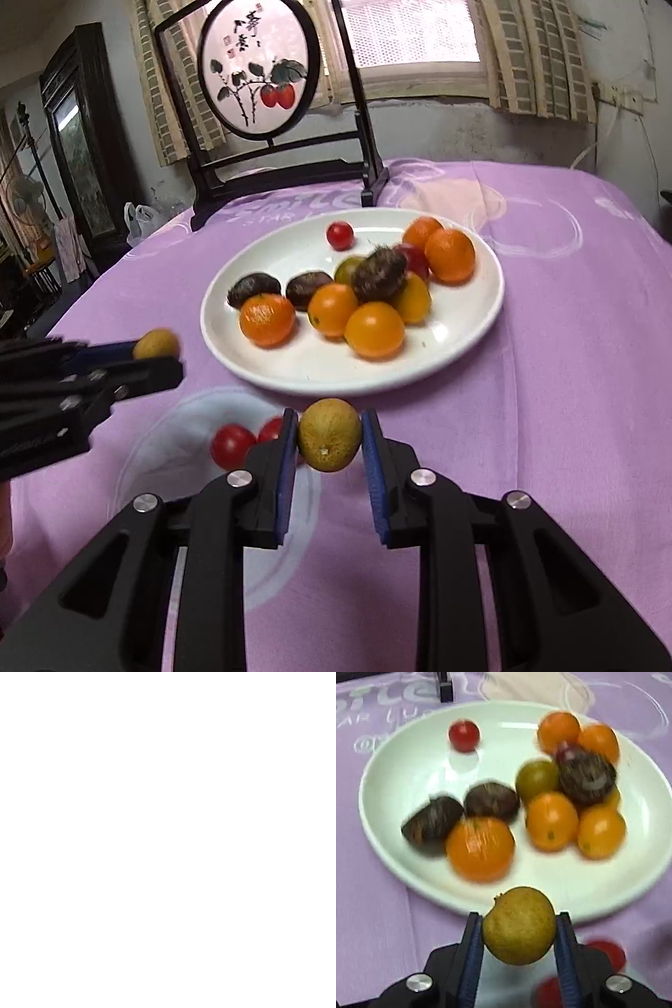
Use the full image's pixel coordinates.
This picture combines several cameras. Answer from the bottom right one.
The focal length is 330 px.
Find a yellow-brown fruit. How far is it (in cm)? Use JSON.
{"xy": [519, 926], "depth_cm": 10.7}
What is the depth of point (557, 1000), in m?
0.154
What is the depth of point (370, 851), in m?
0.228
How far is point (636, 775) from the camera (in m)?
0.296
